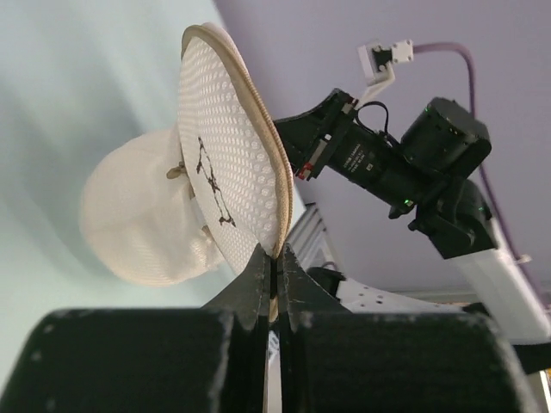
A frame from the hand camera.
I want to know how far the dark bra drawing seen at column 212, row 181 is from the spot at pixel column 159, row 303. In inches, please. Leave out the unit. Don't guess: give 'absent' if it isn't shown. 13
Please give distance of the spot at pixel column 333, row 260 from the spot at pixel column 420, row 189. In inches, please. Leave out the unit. 22
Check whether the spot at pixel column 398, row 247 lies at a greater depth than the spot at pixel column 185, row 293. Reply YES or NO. YES
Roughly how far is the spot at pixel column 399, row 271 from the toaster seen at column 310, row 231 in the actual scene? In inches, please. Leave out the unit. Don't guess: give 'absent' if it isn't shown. absent
